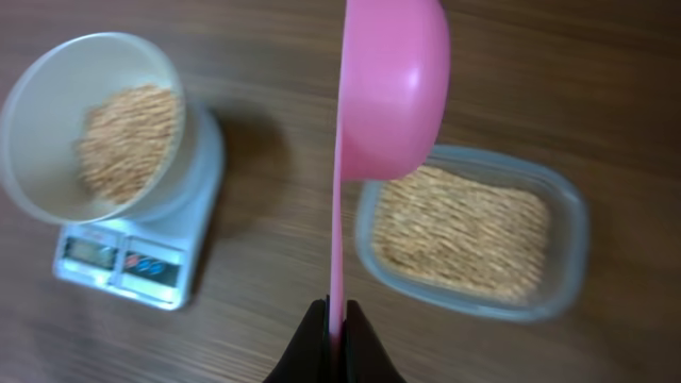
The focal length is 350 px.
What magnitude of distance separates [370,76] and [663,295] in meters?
0.356

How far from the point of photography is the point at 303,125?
37.2cm

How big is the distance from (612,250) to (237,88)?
408 millimetres

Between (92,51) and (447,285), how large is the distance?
0.376m

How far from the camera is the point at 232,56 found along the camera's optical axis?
0.400 meters

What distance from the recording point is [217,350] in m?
0.342

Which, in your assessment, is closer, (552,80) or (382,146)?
(382,146)

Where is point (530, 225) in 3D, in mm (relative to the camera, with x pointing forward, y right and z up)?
(286, 162, -28)

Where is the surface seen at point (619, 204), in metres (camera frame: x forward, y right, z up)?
(0.314, 0.261, -0.013)

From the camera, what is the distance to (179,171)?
300 mm

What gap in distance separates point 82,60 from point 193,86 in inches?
4.26

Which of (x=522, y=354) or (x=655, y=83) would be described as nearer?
(x=522, y=354)

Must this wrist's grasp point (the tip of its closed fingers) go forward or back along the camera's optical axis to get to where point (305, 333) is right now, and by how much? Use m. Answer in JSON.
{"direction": "back", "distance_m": 0.022}

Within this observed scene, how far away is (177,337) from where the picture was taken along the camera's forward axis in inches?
13.77

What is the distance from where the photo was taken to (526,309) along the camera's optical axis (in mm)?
247

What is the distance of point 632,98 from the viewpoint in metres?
0.330

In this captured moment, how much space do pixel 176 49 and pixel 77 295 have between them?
30.2 centimetres

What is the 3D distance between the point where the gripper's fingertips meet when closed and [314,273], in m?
0.253

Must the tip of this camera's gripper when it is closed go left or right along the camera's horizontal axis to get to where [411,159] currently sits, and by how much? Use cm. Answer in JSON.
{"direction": "right", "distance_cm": 2.6}

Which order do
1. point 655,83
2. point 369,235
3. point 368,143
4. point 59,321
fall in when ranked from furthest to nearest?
point 59,321 > point 655,83 > point 369,235 > point 368,143

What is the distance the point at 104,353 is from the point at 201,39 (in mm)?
365

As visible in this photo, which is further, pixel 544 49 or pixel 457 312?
pixel 544 49

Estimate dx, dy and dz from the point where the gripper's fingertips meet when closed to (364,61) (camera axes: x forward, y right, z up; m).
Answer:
(0.010, 0.009, 0.074)

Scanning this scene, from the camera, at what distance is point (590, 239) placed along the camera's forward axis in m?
0.312

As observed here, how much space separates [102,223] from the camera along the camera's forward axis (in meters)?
0.359

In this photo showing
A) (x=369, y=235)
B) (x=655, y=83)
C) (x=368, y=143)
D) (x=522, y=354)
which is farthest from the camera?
(x=655, y=83)

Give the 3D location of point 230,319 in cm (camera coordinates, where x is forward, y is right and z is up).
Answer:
(34.5, -10.7, -12.9)
